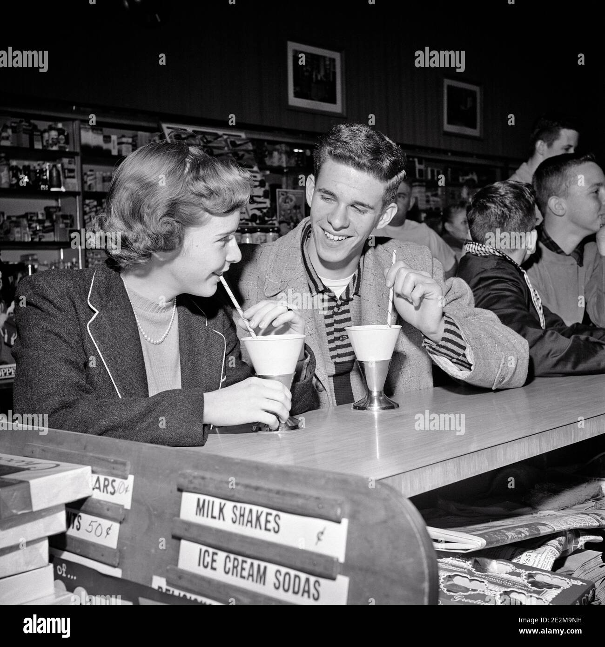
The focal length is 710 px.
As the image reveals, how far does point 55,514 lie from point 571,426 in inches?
39.2

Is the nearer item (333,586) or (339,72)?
(333,586)

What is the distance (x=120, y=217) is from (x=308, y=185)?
2.57ft

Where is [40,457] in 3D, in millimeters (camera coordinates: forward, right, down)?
(1195, -440, 225)

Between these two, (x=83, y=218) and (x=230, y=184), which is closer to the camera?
(x=230, y=184)

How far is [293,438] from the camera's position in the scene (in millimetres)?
1344

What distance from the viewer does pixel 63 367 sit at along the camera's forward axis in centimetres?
144

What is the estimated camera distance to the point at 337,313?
223cm

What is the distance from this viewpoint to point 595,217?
3252 mm

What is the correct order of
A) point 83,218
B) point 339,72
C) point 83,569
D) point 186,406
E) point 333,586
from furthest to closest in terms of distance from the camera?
1. point 339,72
2. point 83,218
3. point 186,406
4. point 83,569
5. point 333,586

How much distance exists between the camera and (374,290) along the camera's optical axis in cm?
224

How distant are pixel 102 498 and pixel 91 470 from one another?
0.05 meters

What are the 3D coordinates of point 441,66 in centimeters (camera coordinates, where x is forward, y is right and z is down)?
(855, 167, -308)

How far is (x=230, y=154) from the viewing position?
6.37 meters

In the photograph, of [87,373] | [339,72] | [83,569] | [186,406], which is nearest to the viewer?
[83,569]

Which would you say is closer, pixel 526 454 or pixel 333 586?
pixel 333 586

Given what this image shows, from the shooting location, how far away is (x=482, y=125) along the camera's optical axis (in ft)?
29.6

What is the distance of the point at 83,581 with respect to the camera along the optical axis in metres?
1.12

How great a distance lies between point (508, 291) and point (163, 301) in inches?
50.1

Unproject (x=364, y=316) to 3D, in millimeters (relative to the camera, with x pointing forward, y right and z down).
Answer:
(2219, 192, -22)

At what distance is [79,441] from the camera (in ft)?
3.83

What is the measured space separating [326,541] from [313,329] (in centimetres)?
129
